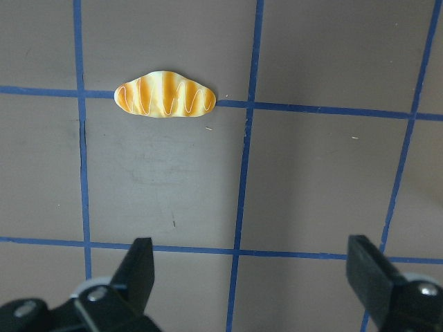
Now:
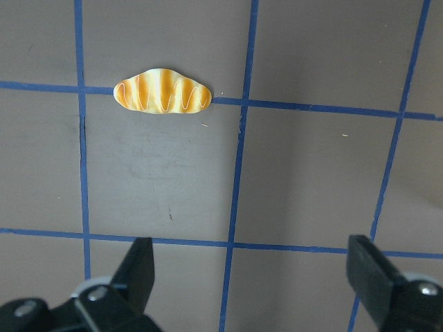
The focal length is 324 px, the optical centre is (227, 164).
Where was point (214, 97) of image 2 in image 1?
[218, 100]
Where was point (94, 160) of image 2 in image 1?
[95, 166]
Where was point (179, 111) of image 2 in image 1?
[183, 114]
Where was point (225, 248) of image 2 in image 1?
[231, 256]
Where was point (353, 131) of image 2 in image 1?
[363, 133]
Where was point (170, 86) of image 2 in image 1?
[173, 88]
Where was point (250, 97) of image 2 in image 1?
[255, 100]
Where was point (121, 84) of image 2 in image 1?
[122, 88]
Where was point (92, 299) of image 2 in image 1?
on the gripper
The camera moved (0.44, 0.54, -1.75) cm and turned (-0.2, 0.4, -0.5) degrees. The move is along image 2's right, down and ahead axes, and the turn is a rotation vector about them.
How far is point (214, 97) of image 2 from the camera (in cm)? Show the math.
In image 1: (218, 100)
Lens distortion: small
With the camera's turn undone = (218, 100) rotated by (0.2, -0.4, 0.5) degrees = (216, 99)
Shift in x = 216 - 214 = 2 px, too small to triangulate
Depth by eye ≈ 48.0 cm
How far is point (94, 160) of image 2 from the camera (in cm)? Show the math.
In image 1: (95, 166)
Lens distortion: small
With the camera's turn undone = (95, 166) rotated by (0.2, -0.4, 0.5) degrees = (92, 164)
Shift in y = 164 - 160 = 4 px, too small to triangulate
Depth by eye ≈ 50.2 cm
